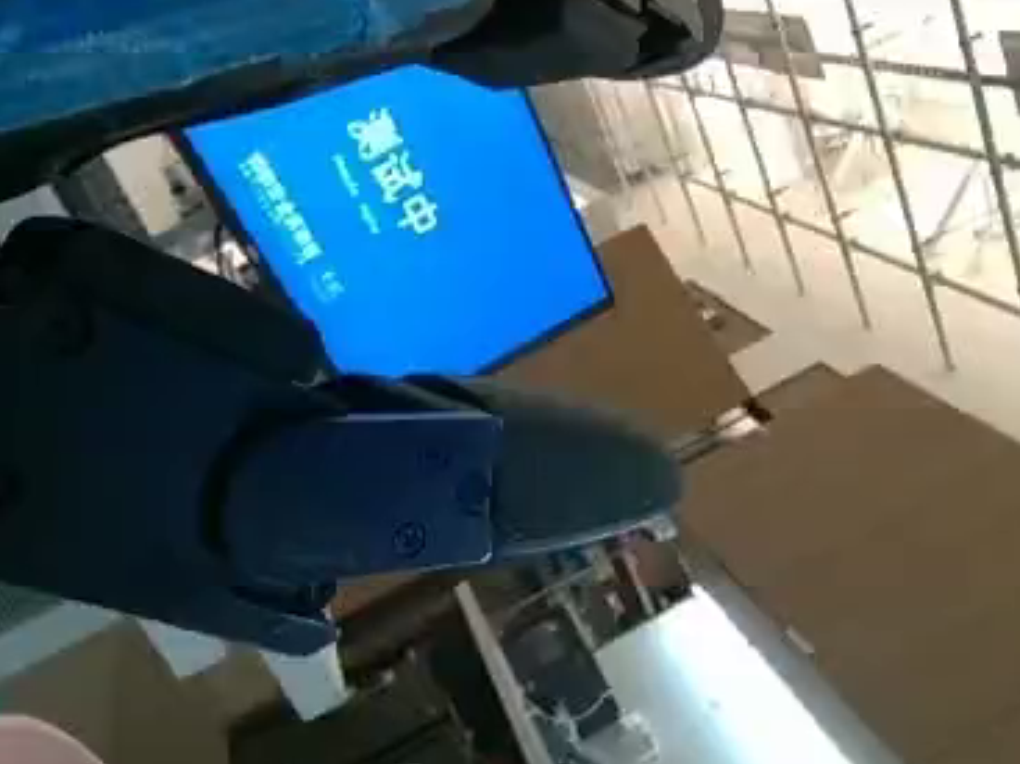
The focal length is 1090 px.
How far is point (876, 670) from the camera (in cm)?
241.0
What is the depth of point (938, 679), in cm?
232.0
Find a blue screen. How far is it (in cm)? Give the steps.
Location: (404, 223)
Edge pixels: (276, 277), (554, 156)
Apparent span = √((554 - 276)² + (277 - 156)²) = 303 px
Real span ≈ 35.5 cm
Depth = focal length × real span / apparent span = 1090 × 35.5 / 303 = 127.7 cm
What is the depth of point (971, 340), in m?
3.980
